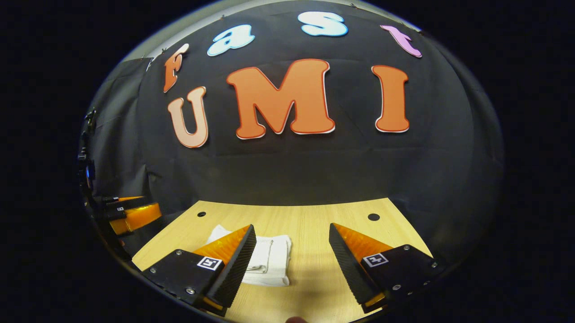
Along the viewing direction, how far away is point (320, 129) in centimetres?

47.9 cm

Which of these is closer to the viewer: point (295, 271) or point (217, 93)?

Point (295, 271)

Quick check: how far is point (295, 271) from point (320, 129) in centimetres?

53.2 cm

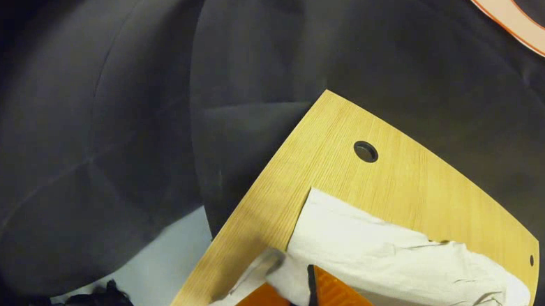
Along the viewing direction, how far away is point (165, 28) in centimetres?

29.6 cm

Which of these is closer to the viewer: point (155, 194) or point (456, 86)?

Point (456, 86)

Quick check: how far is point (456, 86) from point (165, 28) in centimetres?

56.4 cm

